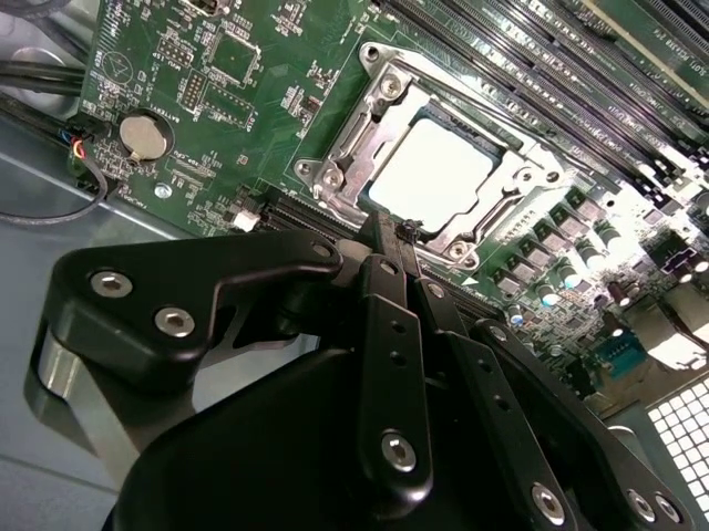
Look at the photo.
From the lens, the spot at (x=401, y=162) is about 18.3 centimeters away.
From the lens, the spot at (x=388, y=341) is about 8.7 centimeters away.
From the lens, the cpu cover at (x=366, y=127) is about 17.8 centimeters away.
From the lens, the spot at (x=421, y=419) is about 7.1 centimeters away.
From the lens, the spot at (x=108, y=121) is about 18.9 centimeters away.
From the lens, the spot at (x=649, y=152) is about 17.8 centimeters away.
